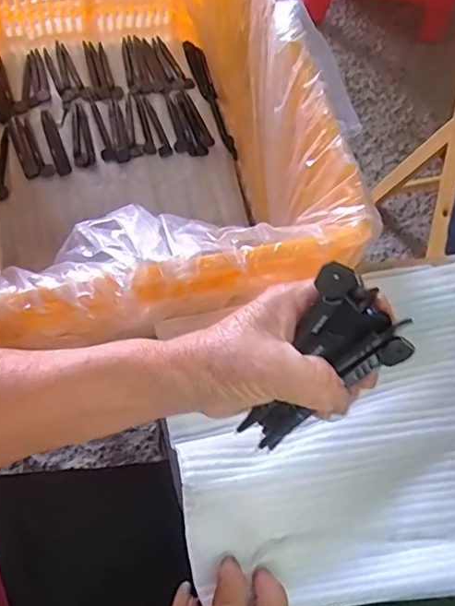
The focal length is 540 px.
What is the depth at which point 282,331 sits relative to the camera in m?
0.277

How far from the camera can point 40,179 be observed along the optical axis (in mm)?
617

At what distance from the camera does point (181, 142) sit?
668mm

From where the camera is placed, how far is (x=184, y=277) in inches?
15.57

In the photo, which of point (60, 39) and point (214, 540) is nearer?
point (214, 540)

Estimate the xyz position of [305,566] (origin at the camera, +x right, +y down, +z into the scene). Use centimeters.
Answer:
(4.7, 16.6, 34.7)

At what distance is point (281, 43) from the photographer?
49.8 cm

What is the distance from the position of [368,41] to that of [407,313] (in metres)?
1.069

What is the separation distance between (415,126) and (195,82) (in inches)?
27.40

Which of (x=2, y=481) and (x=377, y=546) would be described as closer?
(x=377, y=546)

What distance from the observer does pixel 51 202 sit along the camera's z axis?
2.019 feet

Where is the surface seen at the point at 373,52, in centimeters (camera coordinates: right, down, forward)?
(32.9, -57.7, 128.9)

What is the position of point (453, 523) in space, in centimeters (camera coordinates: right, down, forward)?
(14.7, 14.5, 37.2)

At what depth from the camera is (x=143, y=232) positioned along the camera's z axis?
41.5 centimetres

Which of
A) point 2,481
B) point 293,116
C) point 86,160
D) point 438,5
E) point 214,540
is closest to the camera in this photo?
point 214,540

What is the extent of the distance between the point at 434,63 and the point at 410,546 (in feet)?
3.947

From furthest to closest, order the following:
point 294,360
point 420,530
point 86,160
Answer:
point 86,160, point 420,530, point 294,360

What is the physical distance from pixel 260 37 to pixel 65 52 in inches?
11.94

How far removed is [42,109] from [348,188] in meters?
0.421

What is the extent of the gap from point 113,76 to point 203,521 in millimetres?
569

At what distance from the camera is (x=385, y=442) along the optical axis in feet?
1.252

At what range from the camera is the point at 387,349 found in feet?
0.912
